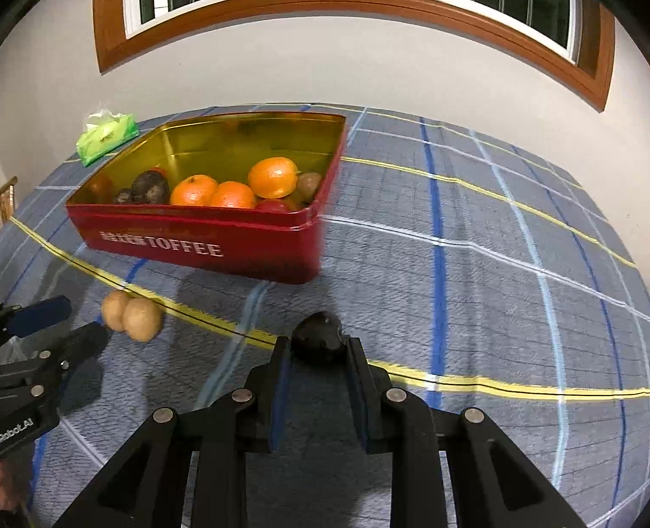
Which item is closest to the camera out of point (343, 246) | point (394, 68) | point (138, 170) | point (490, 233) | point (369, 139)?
point (343, 246)

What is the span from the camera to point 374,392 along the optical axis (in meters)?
0.078

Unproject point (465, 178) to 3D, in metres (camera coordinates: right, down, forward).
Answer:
(0.163, -0.102, 0.264)

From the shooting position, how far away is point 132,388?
102 mm

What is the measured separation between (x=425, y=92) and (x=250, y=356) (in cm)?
62.8

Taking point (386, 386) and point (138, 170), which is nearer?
point (386, 386)

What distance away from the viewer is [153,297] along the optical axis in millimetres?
142

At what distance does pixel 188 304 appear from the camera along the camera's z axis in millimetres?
141

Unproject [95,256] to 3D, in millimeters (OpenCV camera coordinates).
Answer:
(-201, -10, 166)

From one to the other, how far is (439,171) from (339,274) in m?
0.197

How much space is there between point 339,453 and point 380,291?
0.305ft

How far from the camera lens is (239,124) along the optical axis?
0.830ft

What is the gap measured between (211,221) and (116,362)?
0.103 m

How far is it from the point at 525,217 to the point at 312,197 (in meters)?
0.231

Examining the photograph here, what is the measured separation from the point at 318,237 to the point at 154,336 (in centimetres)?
11.0

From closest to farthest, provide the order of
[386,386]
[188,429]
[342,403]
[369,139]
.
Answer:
[188,429]
[386,386]
[342,403]
[369,139]

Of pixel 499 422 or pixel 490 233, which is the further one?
pixel 490 233

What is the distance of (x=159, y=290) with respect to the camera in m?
0.146

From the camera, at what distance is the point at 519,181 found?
0.289 m

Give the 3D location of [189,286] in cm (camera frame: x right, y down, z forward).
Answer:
(-8.5, 1.3, 15.0)

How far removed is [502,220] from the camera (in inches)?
8.41

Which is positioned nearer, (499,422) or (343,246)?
(499,422)

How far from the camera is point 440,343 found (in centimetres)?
13.1
